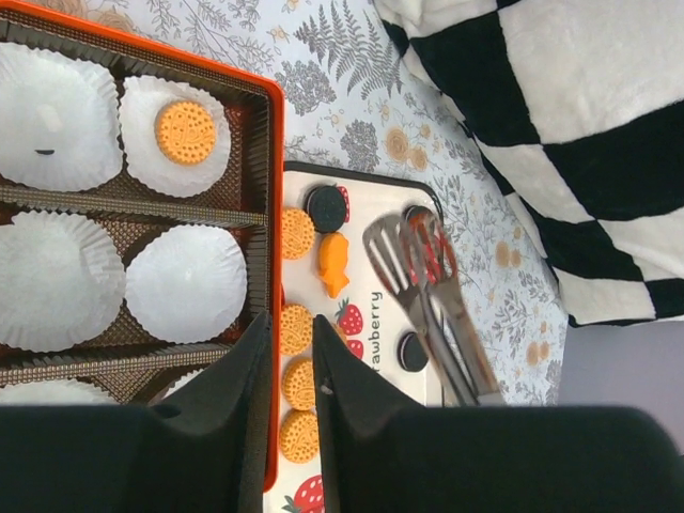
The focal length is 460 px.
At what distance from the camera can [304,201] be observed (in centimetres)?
44.0

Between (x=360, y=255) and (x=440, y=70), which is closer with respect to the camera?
(x=360, y=255)

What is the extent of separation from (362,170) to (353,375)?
0.424 metres

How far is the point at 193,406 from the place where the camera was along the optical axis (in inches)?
2.91

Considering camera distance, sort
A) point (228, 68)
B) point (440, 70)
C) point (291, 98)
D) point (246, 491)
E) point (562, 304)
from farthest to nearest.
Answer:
point (562, 304) → point (440, 70) → point (291, 98) → point (228, 68) → point (246, 491)

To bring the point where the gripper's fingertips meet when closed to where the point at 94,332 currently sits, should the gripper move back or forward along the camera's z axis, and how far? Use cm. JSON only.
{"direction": "forward", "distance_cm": 14.9}

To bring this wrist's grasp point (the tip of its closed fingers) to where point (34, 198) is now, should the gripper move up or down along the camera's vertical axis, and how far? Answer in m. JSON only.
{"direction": "up", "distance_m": 0.055}

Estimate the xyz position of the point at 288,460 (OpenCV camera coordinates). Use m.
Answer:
(-0.050, 0.186, 0.415)

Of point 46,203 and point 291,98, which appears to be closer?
point 46,203

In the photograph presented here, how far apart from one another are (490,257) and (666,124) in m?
0.260

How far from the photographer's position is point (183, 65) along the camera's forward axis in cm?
32.2

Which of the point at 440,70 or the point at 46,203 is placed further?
the point at 440,70

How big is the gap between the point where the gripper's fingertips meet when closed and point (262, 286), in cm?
22.1

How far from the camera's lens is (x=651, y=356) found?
0.799 meters

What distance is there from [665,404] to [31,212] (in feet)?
2.966

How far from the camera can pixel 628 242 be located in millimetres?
612

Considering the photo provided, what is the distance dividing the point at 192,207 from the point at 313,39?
23.5 centimetres

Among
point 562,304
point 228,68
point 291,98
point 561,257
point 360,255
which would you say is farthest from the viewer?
point 562,304

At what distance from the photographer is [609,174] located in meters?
0.527

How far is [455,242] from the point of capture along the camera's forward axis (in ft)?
2.018

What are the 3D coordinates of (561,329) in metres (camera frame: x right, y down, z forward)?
(0.378, 0.127, 0.828)

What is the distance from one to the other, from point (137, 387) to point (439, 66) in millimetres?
449

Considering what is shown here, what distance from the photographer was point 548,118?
0.489 metres

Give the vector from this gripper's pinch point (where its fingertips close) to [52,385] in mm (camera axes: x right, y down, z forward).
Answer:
(-164, 60, 121)

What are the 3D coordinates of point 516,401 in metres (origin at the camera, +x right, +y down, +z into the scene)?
(0.263, 0.220, 0.718)

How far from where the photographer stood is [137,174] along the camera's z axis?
324mm

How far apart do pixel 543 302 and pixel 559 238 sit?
140mm
